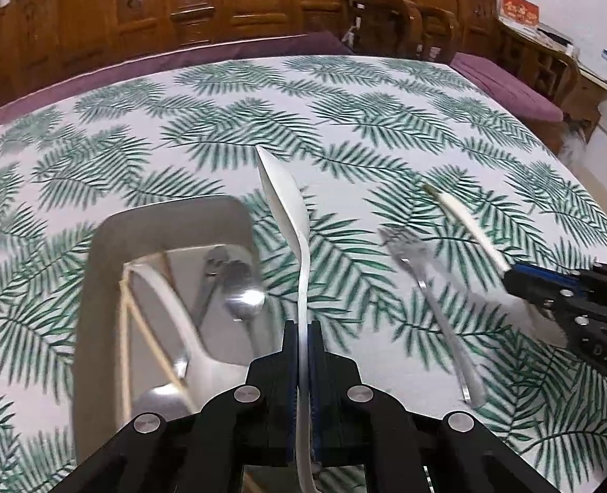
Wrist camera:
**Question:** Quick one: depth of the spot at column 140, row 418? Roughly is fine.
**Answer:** 0.06 m

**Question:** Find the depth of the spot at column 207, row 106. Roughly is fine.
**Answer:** 0.43 m

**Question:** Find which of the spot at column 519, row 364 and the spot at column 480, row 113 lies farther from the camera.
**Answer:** the spot at column 480, row 113

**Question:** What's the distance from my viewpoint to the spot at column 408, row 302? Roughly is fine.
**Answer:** 0.24 m

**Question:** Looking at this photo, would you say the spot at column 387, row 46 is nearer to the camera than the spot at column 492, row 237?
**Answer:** no

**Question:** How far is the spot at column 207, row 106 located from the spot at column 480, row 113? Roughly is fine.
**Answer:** 0.47 m

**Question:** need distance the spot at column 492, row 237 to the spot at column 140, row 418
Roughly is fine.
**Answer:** 0.33 m

